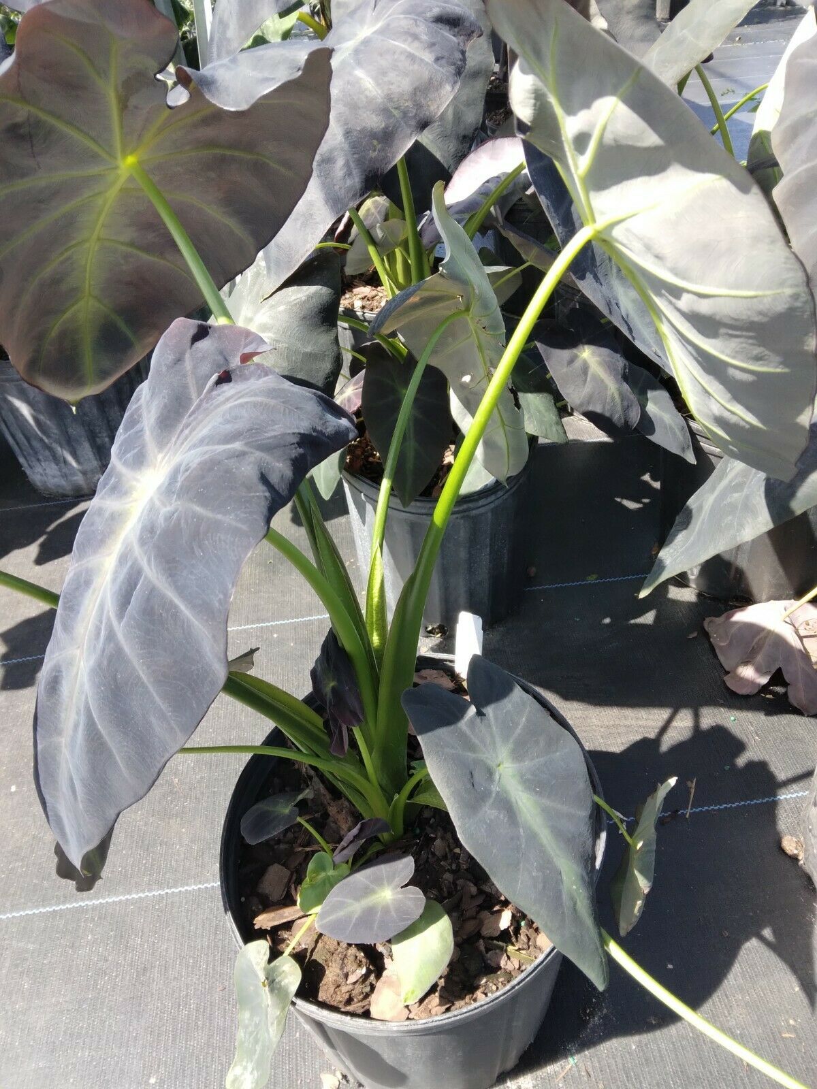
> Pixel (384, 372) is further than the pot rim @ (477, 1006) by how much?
About 0.310 metres.
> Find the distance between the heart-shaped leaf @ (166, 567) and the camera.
About 0.487 metres.
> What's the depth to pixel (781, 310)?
About 0.490 metres.
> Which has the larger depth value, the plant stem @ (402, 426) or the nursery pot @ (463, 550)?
The nursery pot.
